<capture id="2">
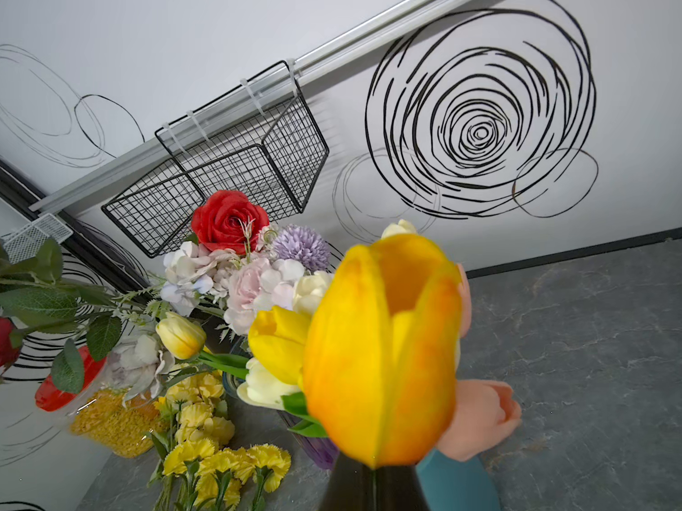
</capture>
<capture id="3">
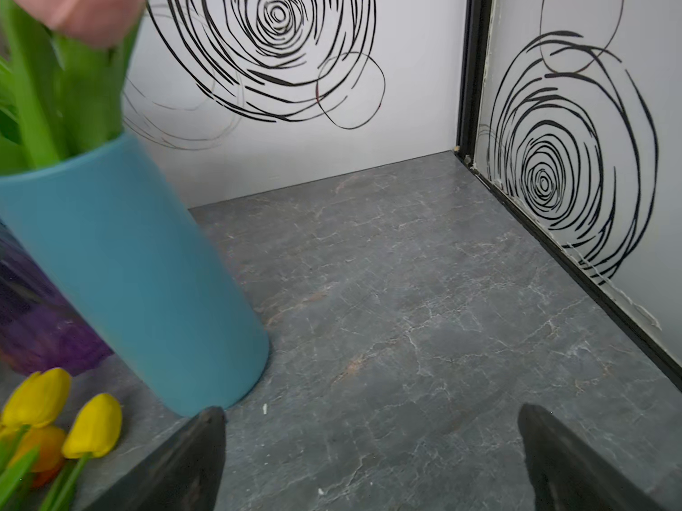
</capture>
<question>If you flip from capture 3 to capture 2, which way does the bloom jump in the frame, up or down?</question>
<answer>up</answer>
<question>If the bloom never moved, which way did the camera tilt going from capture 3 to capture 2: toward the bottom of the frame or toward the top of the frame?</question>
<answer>toward the bottom of the frame</answer>
